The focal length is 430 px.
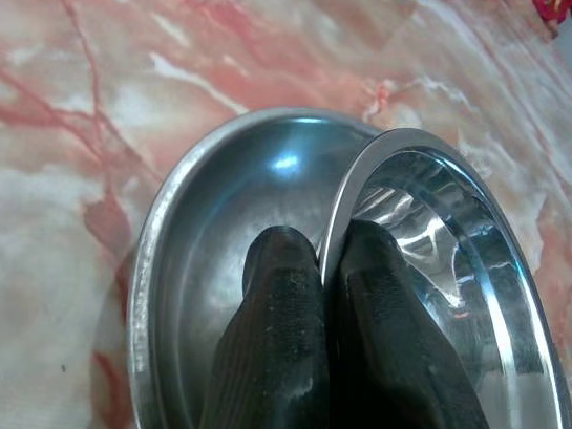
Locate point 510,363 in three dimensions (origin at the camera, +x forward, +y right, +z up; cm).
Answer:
(17.3, 9.4, -6.2)

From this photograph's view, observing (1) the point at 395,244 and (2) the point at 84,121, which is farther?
(2) the point at 84,121

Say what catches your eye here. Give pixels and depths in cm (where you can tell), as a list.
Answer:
- wider steel dish [191,235]
- bowl [445,257]: 17.7 cm

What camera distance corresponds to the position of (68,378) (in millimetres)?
118

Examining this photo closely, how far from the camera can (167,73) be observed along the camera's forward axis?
19.6 cm

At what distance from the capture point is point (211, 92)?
8.07 inches

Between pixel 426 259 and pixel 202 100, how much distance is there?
124 mm

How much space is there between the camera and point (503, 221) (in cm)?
17.4

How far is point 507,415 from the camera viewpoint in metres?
0.168

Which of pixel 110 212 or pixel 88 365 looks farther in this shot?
pixel 110 212

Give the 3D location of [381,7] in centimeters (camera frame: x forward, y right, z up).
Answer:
(37.2, 8.3, 18.1)

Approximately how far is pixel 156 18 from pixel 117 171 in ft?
0.320

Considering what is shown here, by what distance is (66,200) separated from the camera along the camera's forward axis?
0.143 metres

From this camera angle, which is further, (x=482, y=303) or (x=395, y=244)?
(x=482, y=303)

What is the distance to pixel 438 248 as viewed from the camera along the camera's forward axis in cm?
17.5

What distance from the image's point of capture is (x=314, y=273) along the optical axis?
76 mm

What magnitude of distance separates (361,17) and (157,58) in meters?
0.203
